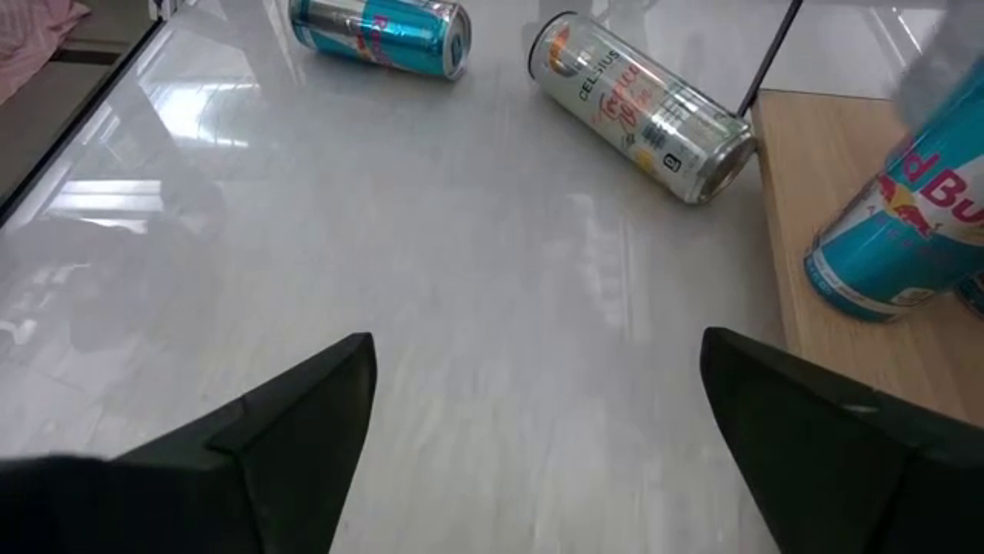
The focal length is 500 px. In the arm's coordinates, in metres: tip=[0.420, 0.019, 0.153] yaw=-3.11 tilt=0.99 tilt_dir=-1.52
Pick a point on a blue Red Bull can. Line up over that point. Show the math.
Blue Red Bull can: at (900, 246)
Where the gripper would land: (519, 505)
Gap right in the image ≈ 0.147 m
Gap up in the image ≈ 0.072 m
Image right, in the arm's axes = (cos(yaw), sin(yaw)) = (cos(-3.11), sin(-3.11)) = (-1.000, -0.032)
Image up, in the arm's axes = (-sin(yaw), cos(yaw)) = (0.032, -1.000)
Move = gap right × image right + gap up × image up = 0.147 × (-1.000, -0.032) + 0.072 × (0.032, -1.000) = (-0.145, -0.077) m
Target = tip + move = (0.420, 0.019) + (-0.145, -0.077) = (0.275, -0.058) m
Length of the move = √((-0.145)² + (-0.077)²) = 0.164 m
Lined up to begin with (within 0.02 m)? 0.164 ≥ 0.02, so no
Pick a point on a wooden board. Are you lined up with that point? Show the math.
Wooden board: at (827, 136)
Where the gripper would land: (519, 505)
Gap right in the image ≈ 0.188 m
Gap up in the image ≈ 0.190 m
Image right, in the arm's axes = (cos(yaw), sin(yaw)) = (cos(-3.11), sin(-3.11)) = (-1.000, -0.032)
Image up, in the arm's axes = (-sin(yaw), cos(yaw)) = (0.032, -1.000)
Move = gap right × image right + gap up × image up = 0.188 × (-1.000, -0.032) + 0.190 × (0.032, -1.000) = (-0.182, -0.196) m
Target = tip + move = (0.420, 0.019) + (-0.182, -0.196) = (0.238, -0.177) m
Length of the move = √((-0.182)² + (-0.196)²) = 0.267 m
Lined up (within 0.02 m)? 0.267 ≥ 0.02, so no
